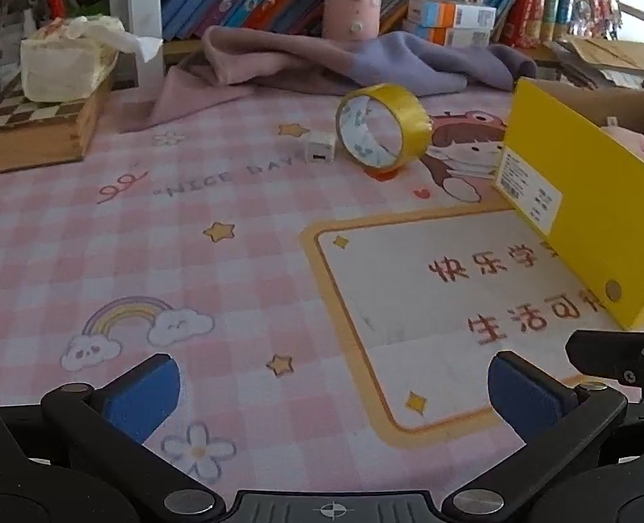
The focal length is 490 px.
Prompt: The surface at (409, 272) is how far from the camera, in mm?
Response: about 371 mm

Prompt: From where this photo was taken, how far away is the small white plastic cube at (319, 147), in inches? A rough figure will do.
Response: about 20 in

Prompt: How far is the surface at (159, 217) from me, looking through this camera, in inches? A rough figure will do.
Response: about 16 in

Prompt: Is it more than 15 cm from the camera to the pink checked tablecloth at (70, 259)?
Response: yes

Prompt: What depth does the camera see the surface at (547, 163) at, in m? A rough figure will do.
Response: about 0.39 m

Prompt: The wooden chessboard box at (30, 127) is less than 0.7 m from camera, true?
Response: yes

